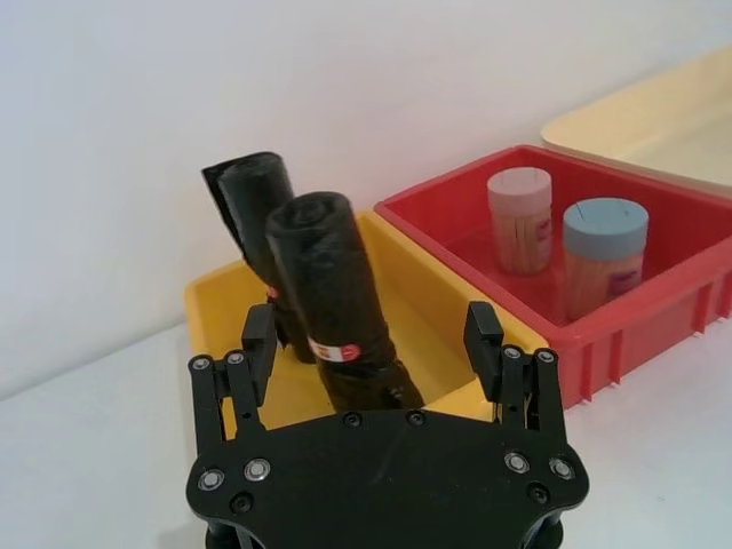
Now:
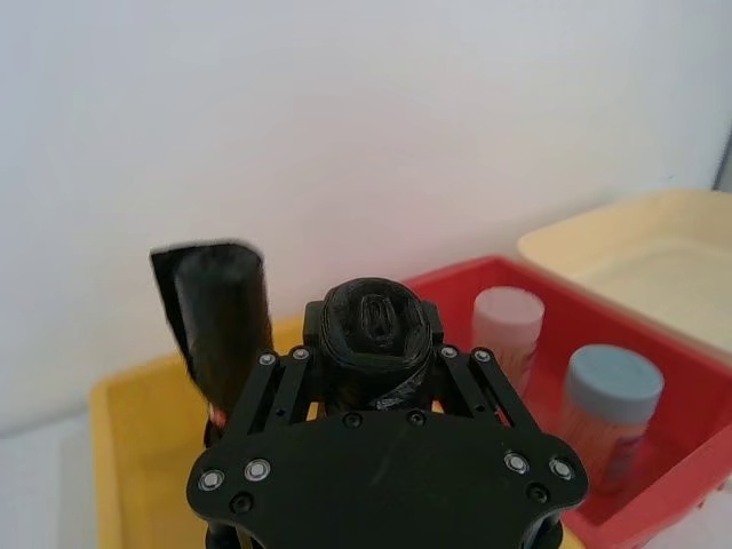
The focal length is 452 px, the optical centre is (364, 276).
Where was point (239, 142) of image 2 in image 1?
[222, 110]
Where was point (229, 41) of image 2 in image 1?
[190, 27]
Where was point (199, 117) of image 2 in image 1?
[184, 97]
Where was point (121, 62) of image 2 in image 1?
[111, 68]
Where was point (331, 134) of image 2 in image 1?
[300, 83]
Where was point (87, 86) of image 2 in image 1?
[92, 95]
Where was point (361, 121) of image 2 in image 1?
[326, 64]
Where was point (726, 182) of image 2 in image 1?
out of view
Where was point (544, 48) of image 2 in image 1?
out of view
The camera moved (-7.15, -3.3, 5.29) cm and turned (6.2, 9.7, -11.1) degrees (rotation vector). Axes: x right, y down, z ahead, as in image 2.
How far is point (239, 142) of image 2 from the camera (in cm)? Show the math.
Match in image 1: (222, 110)
Lens distortion: small
Corrected for the turn = (222, 110) rotated by (-6.2, -9.7, 11.1) degrees = (172, 123)
Disparity in x = 172 − 239 = -67 px
Pixels from centre = 172 − 364 = -192 px
Depth = (focal length × move right − pixels from centre × move ahead) / disparity = (452 × (-7.15) − (-192) × 5.29) / (-67) = (-3231.8 − (-1015.68)) / (-67) = -2216.12 / (-67) = 33.1 cm
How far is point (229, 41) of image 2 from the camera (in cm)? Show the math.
Match in image 1: (190, 27)
Lens distortion: small
Corrected for the turn = (190, 27) rotated by (-6.2, -9.7, 11.1) degrees = (158, 36)
Disparity in x = 158 − 229 = -71 px
Pixels from centre = 158 − 364 = -206 px
Depth = (focal length × move right − pixels from centre × move ahead) / disparity = (452 × (-7.15) − (-206) × 5.29) / (-71) = (-3231.8 − (-1089.74)) / (-71) = -2142.06 / (-71) = 30.2 cm
